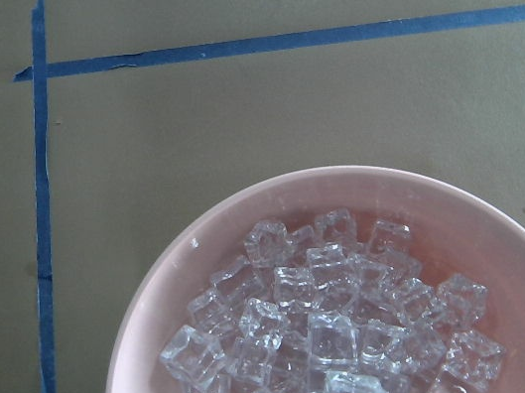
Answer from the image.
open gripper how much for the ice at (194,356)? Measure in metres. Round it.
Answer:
0.03 meters.
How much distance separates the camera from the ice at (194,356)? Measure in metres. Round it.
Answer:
0.24 meters.
